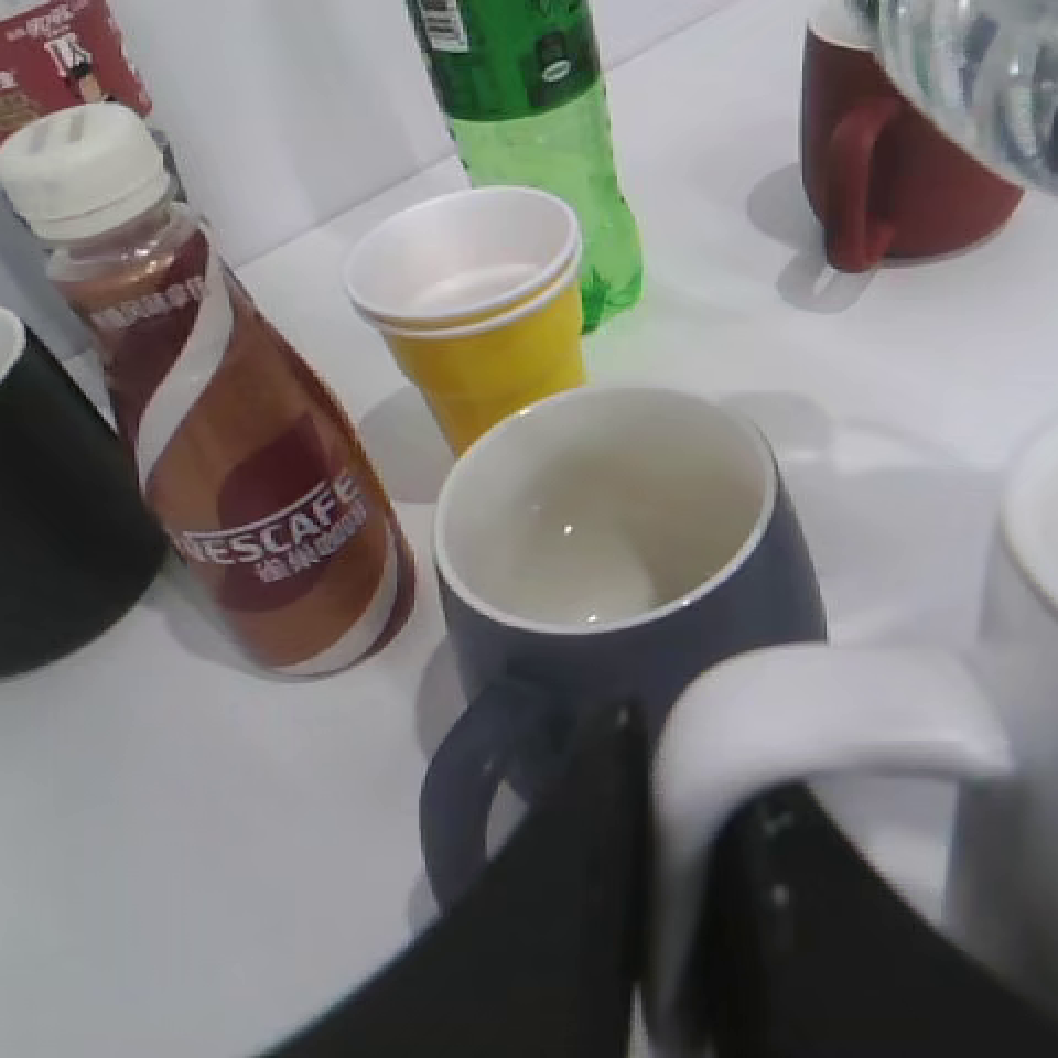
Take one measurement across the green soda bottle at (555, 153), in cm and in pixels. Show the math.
Actual size ≈ 5.4 cm
Endpoints: (467, 173), (611, 142)
Apparent size = √((611 - 467)² + (173 - 142)²) = 147 px
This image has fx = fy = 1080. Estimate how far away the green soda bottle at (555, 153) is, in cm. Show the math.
Depth = focal length · actual size / apparent size = 1080 · 5.4 / 147 = 39.7 cm
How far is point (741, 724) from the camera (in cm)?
8.9
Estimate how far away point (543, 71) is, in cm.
36.4
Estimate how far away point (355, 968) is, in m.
0.254
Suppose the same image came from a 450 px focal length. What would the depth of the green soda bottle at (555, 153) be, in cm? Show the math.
Depth = focal length · actual size / apparent size = 450 · 5.4 / 147 = 16.5 cm
